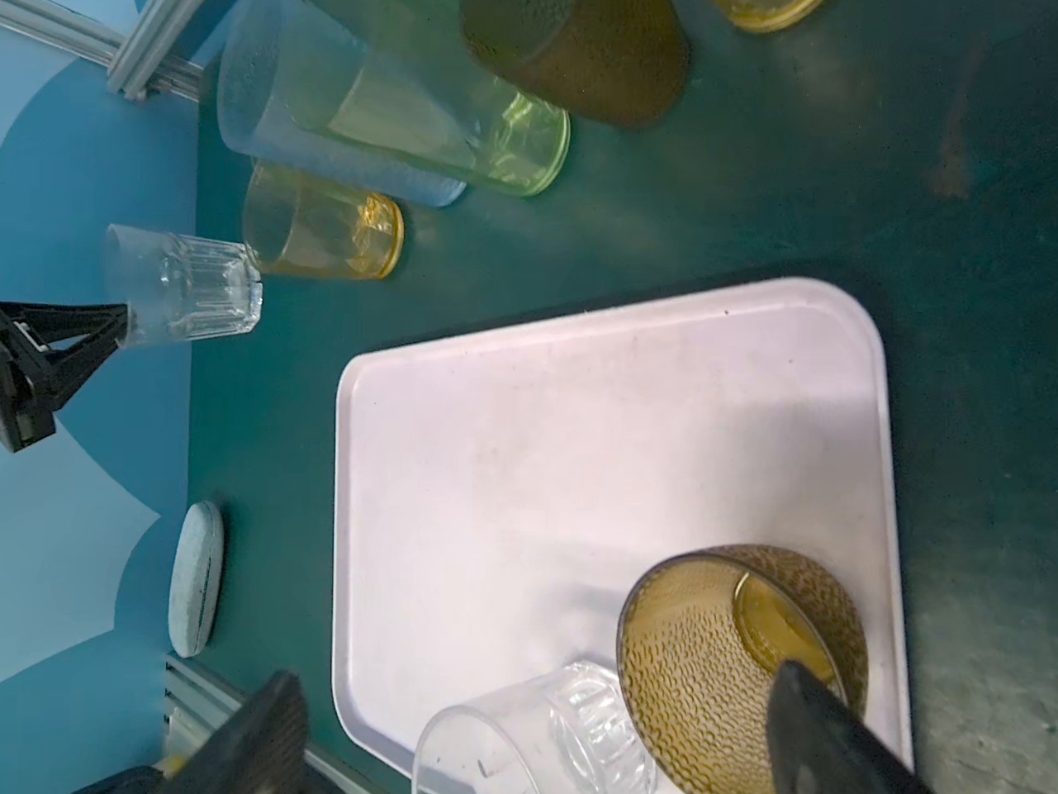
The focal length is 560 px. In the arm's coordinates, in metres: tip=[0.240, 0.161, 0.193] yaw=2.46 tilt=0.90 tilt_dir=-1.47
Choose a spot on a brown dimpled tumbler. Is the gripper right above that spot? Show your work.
Brown dimpled tumbler: at (695, 677)
Spot straight below the gripper: (812, 552)
Gap right in the image: about -0.035 m
Gap up in the image: about -0.043 m
Image right, in the arm's axes = (cos(yaw), sin(yaw)) = (cos(2.46), sin(2.46)) = (-0.777, 0.630)
Image up, in the arm's axes = (-sin(yaw), cos(yaw)) = (-0.630, -0.777)
Move = gap right * image right + gap up * image up = -0.035 * (-0.777, 0.630) + (-0.043) * (-0.630, -0.777) = (0.054, 0.011) m
New position = tip + move = (0.240, 0.161) + (0.054, 0.011) = (0.294, 0.172) m
Distance to move = sqrt(0.054^2 + 0.011^2) = 0.055 m
Lined up (within 0.02 m)? 0.055 >= 0.02, so no
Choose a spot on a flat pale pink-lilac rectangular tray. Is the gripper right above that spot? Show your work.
Flat pale pink-lilac rectangular tray: at (584, 438)
Spot straight below the gripper: (812, 552)
Gap right in the image: about -0.111 m
Gap up in the image: about 0.046 m
Image right, in the arm's axes = (cos(yaw), sin(yaw)) = (cos(2.46), sin(2.46)) = (-0.777, 0.630)
Image up, in the arm's axes = (-sin(yaw), cos(yaw)) = (-0.630, -0.777)
Move = gap right * image right + gap up * image up = -0.111 * (-0.777, 0.630) + 0.046 * (-0.630, -0.777) = (0.057, -0.106) m
New position = tip + move = (0.240, 0.161) + (0.057, -0.106) = (0.297, 0.055) m
Distance to move = sqrt(0.057^2 + (-0.106)^2) = 0.120 m
Lined up (within 0.02 m)? 0.120 >= 0.02, so no
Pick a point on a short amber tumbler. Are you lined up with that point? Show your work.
Short amber tumbler: at (324, 223)
Spot straight below the gripper: (812, 552)
Gap right in the image: about -0.273 m
Gap up in the image: about 0.184 m
Image right, in the arm's axes = (cos(yaw), sin(yaw)) = (cos(2.46), sin(2.46)) = (-0.777, 0.630)
Image up, in the arm's axes = (-sin(yaw), cos(yaw)) = (-0.630, -0.777)
Move = gap right * image right + gap up * image up = -0.273 * (-0.777, 0.630) + 0.184 * (-0.630, -0.777) = (0.096, -0.315) m
New position = tip + move = (0.240, 0.161) + (0.096, -0.315) = (0.336, -0.154) m
Distance to move = sqrt(0.096^2 + (-0.315)^2) = 0.329 m
Lined up (within 0.02 m)? 0.329 >= 0.02, so no
